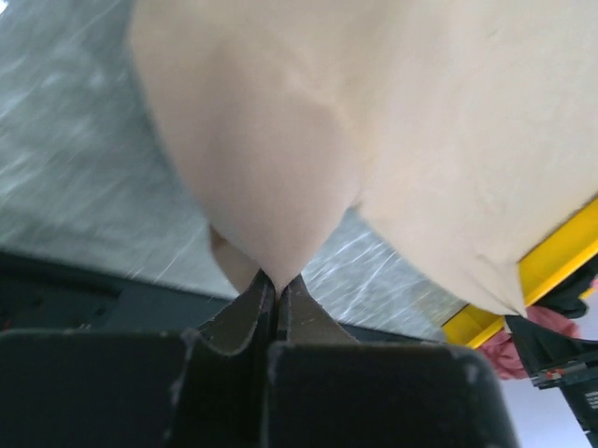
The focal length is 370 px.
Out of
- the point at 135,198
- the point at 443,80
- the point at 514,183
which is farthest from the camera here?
the point at 514,183

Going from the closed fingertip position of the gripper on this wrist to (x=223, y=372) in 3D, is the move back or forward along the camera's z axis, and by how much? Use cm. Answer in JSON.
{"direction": "back", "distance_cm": 10.3}

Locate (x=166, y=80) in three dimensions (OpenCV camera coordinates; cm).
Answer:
(-6.7, -7.5, 18.7)

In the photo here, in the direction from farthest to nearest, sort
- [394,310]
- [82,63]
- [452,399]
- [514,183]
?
[394,310] → [514,183] → [82,63] → [452,399]

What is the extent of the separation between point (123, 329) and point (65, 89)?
190mm

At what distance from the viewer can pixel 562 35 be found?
0.30m

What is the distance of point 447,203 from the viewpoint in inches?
15.20

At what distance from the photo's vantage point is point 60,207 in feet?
0.69

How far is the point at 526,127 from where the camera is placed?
0.36m

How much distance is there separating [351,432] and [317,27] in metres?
0.22

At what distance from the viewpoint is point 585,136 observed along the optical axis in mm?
420

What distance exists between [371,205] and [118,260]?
209mm

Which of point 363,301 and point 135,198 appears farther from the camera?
point 363,301

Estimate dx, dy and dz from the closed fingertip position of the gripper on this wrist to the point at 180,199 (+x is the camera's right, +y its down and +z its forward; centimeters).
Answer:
(-7.2, -3.6, 9.3)

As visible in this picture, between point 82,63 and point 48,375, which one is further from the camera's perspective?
point 82,63

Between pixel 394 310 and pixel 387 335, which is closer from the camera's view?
pixel 394 310

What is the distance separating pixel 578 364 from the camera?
44.4 cm

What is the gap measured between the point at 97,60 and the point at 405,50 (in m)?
0.19

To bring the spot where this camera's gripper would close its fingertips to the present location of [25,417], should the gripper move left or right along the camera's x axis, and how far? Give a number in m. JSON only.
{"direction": "left", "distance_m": 0.016}

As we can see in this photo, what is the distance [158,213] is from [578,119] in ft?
1.43

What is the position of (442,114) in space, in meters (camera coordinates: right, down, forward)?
(0.118, -0.092, 0.297)

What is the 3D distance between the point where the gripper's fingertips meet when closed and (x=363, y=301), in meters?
0.32

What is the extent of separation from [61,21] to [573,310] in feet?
2.66

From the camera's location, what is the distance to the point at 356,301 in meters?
0.44

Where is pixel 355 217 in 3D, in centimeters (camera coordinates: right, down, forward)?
(5.3, -0.8, 33.6)

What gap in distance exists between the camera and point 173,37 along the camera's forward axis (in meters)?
0.18

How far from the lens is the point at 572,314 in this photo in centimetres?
64.8
